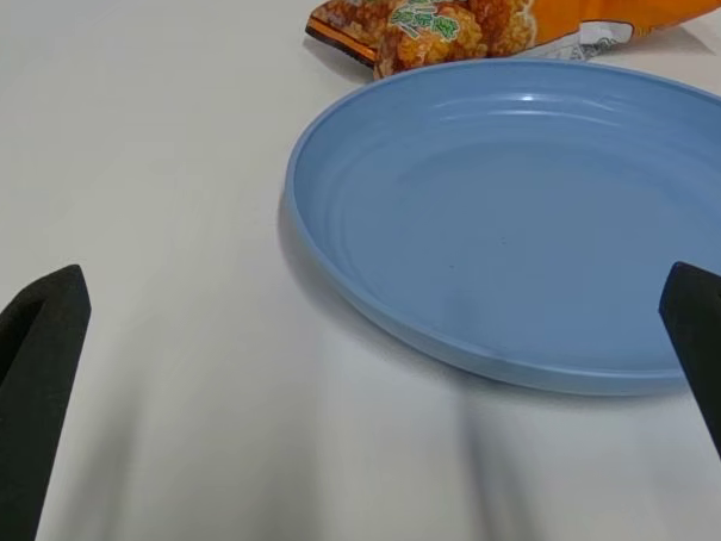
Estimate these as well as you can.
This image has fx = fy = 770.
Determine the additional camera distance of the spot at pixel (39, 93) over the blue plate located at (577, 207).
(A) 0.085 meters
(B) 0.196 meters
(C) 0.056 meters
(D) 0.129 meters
(A) 0.085 meters
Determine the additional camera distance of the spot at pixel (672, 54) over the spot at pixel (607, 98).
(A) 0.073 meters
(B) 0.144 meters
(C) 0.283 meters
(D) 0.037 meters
(A) 0.073 meters
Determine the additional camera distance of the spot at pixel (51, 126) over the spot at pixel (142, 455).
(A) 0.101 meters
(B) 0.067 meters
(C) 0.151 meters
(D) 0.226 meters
(C) 0.151 meters
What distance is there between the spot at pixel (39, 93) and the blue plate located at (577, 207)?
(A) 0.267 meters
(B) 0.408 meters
(A) 0.267 meters
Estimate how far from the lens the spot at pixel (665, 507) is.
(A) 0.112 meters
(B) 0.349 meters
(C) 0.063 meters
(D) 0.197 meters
(D) 0.197 meters
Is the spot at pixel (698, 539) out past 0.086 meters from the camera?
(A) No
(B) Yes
(B) Yes
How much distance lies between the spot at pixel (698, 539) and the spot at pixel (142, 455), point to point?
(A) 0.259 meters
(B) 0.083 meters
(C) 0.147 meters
(C) 0.147 meters
